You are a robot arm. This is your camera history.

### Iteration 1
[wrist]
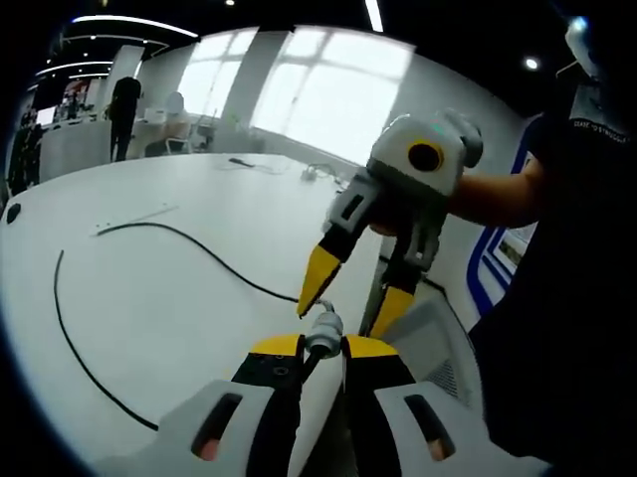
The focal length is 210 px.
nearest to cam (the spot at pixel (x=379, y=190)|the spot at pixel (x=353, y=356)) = The spot at pixel (x=353, y=356).

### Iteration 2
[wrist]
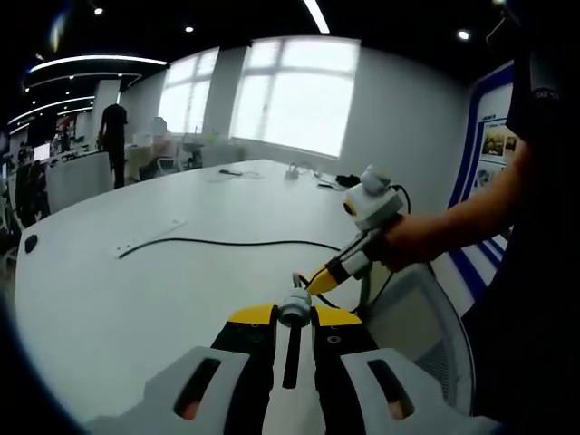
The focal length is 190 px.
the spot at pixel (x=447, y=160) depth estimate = 1699 mm.
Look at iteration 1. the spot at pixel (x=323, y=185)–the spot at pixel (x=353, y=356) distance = 1402 mm.
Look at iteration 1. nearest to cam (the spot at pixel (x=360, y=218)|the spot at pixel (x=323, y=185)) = The spot at pixel (x=360, y=218).

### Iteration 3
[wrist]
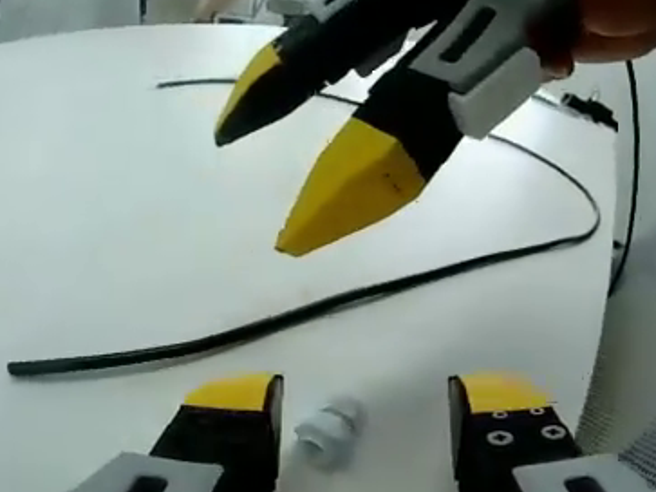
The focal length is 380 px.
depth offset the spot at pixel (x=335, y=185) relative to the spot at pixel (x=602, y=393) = -88 mm.
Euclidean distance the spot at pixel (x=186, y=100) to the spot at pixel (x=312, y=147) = 187 mm.
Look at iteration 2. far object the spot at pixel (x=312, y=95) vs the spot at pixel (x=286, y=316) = The spot at pixel (x=312, y=95).
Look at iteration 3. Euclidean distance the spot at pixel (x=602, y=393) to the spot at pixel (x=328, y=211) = 242 mm.
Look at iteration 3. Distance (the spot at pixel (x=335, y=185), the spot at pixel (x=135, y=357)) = 128 mm.
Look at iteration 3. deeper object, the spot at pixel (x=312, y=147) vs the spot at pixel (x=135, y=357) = The spot at pixel (x=312, y=147).
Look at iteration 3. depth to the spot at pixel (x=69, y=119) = 337 mm.
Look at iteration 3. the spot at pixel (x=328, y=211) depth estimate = 122 mm.
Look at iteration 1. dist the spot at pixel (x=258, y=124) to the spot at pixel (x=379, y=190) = 3182 mm.
